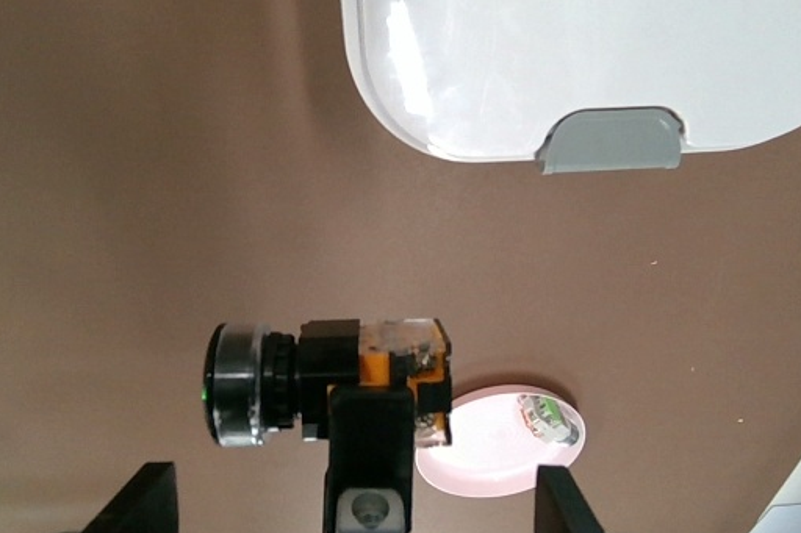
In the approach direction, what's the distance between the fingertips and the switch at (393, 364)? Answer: 6 centimetres
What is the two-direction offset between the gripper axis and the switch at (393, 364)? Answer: right: 1 centimetre, up: 2 centimetres
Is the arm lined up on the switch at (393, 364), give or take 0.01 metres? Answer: no
